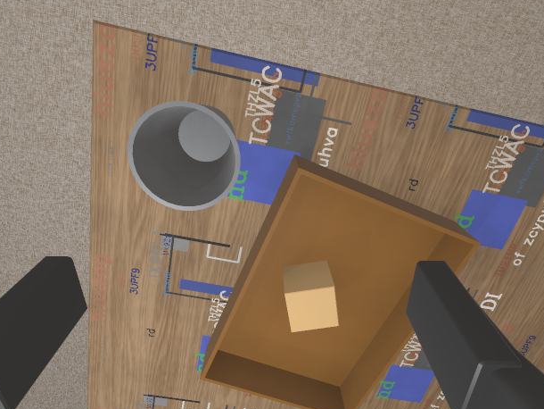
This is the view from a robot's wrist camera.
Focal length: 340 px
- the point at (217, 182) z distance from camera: 23.9 cm
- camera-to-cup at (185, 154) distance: 27.6 cm
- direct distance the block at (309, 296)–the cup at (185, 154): 15.6 cm
